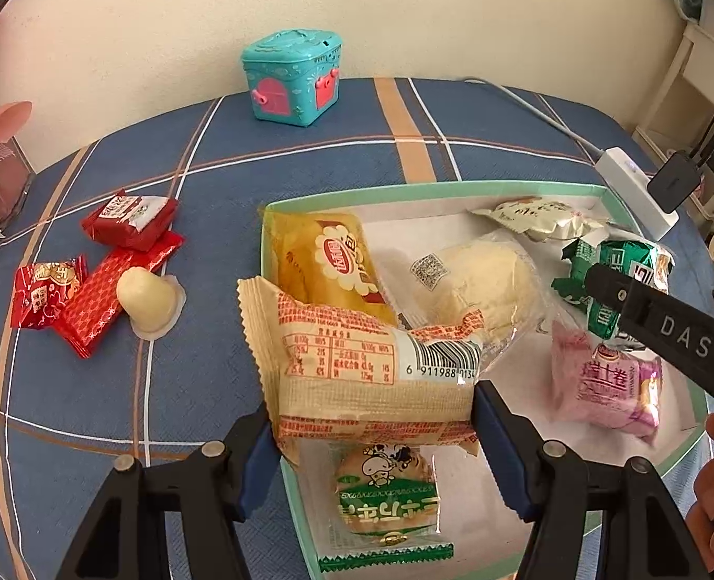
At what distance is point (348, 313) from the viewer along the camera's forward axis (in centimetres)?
10.1

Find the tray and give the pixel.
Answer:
(434, 190)

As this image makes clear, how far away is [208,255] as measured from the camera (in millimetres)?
211

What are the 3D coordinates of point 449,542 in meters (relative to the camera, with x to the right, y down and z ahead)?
(0.044, 0.126, 0.119)

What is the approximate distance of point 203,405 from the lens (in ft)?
0.537

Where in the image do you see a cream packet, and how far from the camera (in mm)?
(534, 216), 188 mm

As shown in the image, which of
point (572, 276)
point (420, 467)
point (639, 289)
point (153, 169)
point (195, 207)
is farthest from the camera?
point (153, 169)

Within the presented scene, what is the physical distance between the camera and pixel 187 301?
0.639ft

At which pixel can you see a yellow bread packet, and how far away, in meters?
(324, 263), 0.145 meters

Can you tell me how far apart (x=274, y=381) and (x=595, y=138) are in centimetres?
47.9

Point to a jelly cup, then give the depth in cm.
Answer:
(146, 294), 16.8 cm

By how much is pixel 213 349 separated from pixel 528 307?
0.180 m

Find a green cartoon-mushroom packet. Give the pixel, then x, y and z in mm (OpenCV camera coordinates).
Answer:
(387, 499), at (12, 95, 123)

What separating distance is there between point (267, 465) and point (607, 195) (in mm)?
319

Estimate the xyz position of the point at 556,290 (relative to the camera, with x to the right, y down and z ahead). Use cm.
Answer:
(13.6, -0.1, 19.0)

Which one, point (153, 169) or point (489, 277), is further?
point (153, 169)

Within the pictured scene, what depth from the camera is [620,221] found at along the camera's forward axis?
21.2cm

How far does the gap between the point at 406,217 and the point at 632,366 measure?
17.9cm

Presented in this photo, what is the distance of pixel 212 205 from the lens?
0.232 m

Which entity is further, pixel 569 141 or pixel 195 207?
pixel 569 141

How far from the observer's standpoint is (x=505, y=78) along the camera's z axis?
0.348 m

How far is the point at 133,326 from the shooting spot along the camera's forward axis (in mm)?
186

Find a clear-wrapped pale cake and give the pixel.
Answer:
(466, 279)
